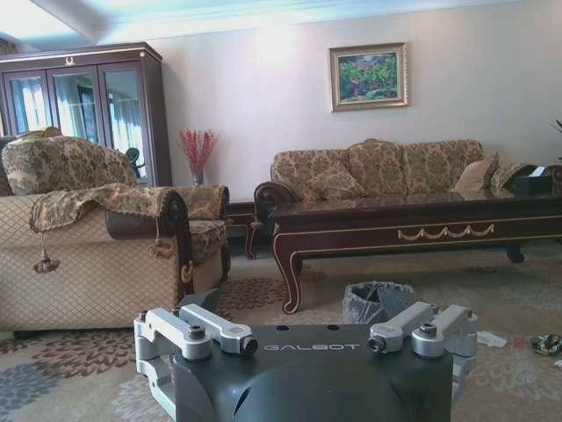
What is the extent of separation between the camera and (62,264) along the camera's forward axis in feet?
4.978

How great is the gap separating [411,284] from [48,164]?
200.5 cm

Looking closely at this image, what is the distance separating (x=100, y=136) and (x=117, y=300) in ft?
7.990

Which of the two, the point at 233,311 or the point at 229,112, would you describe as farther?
the point at 229,112

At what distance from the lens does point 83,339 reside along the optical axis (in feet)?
5.120

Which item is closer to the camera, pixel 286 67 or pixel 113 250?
pixel 113 250

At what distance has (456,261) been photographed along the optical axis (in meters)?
2.469

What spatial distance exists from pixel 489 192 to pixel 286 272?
1292 millimetres

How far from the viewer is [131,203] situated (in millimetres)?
1369

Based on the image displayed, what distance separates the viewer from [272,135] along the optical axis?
3.707 meters

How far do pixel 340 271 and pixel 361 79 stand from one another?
2.180 metres

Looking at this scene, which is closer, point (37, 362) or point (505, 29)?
point (37, 362)

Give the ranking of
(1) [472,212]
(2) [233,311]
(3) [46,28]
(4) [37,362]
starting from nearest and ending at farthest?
(4) [37,362]
(1) [472,212]
(2) [233,311]
(3) [46,28]

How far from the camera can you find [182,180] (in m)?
3.797

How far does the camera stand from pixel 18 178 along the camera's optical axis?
1.503 m

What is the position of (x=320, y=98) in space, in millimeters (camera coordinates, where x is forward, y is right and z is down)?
(3643, 415, -1240)

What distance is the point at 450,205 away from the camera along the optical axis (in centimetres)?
161.0

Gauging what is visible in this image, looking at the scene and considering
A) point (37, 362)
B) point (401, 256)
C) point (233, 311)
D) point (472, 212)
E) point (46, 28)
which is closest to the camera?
point (37, 362)

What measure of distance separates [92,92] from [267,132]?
1771mm

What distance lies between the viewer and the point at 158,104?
11.655 feet

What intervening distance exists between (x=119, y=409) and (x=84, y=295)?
2.176 feet

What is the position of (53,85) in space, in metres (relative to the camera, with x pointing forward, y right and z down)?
(3.388, -2.254, -1.283)

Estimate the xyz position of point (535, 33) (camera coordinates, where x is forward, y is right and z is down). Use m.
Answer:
(3.461, 2.560, -1.835)
